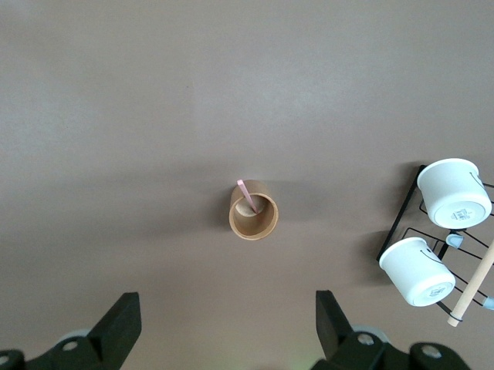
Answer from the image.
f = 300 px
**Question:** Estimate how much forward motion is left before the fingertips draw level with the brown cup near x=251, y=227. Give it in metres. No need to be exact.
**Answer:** 0.39

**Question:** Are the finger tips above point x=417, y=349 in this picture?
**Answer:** Yes

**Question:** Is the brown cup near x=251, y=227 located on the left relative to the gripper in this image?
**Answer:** No

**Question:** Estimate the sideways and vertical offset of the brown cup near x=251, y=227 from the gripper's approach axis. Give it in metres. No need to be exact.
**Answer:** 0.02 right / 0.06 down

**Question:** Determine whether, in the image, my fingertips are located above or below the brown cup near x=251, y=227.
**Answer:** Below

